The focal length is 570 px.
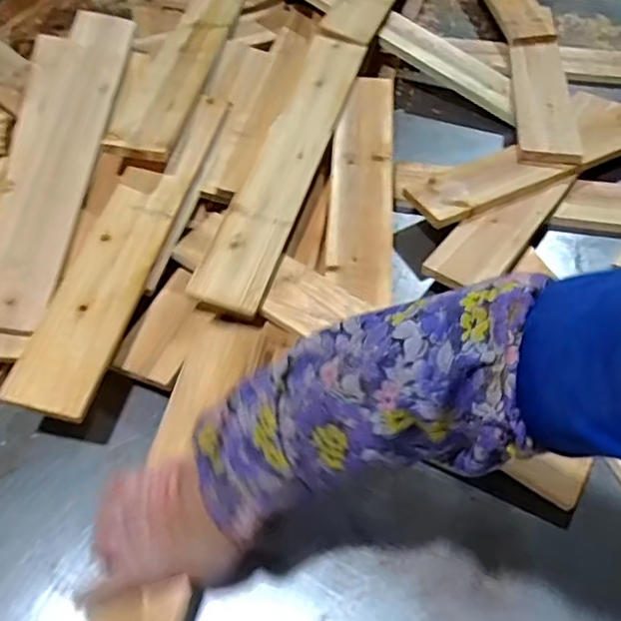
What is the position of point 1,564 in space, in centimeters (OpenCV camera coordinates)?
(-27.9, 22.9, 51.9)

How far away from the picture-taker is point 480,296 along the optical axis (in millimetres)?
302

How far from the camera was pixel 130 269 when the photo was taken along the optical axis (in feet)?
2.051

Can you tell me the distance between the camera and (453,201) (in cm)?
70.8

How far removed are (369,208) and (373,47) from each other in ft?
1.100

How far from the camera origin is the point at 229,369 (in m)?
0.572

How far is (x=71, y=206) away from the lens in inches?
25.93

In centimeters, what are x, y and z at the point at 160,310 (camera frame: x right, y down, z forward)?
(-17.0, 0.1, 65.1)

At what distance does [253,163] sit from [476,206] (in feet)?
0.931

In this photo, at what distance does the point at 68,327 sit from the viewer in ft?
1.919

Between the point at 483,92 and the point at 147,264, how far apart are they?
0.584 metres

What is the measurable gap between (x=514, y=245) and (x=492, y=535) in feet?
1.094

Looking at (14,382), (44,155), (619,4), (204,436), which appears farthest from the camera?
(619,4)

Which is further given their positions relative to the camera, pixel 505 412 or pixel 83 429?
pixel 83 429

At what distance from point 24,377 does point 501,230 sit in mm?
548

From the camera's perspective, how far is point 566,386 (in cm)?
25.2

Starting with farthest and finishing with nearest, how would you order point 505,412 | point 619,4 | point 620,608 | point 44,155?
1. point 619,4
2. point 44,155
3. point 620,608
4. point 505,412

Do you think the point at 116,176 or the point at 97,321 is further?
the point at 116,176

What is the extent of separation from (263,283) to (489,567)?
0.352 meters

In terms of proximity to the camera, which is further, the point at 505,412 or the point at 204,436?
the point at 204,436

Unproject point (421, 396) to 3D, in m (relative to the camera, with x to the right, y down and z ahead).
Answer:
(0.061, 0.047, 0.315)

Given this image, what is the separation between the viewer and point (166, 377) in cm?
58.9

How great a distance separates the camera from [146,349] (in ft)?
2.036
